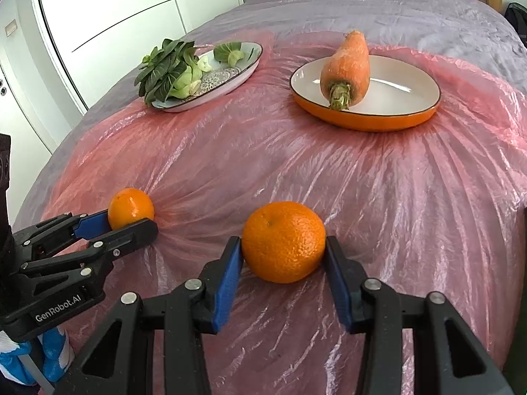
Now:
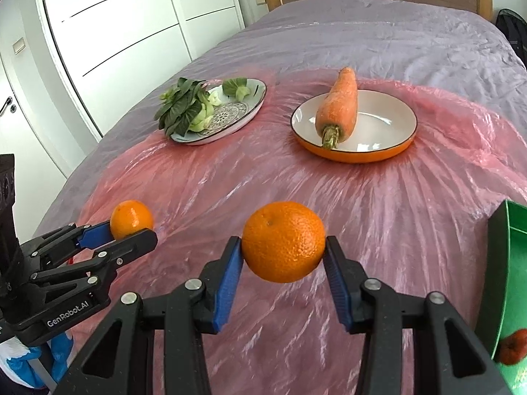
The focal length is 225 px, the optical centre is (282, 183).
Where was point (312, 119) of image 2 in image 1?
[316, 80]
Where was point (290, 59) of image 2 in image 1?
[290, 26]
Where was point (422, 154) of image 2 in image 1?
[449, 126]
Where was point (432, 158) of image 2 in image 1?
[461, 132]
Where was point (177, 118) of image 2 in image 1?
[158, 81]
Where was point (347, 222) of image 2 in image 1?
[366, 204]
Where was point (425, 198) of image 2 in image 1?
[460, 177]
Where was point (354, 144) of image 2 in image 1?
[368, 108]
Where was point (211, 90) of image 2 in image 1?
[201, 55]
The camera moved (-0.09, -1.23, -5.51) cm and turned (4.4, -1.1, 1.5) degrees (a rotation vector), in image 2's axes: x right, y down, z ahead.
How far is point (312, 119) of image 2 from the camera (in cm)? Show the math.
Match in image 1: (316, 80)
Lens distortion: too large to triangulate
Depth ≈ 29.5 cm
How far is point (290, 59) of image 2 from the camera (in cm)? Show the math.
Match in image 1: (290, 26)
Lens distortion: too large to triangulate
Depth ≈ 48.2 cm
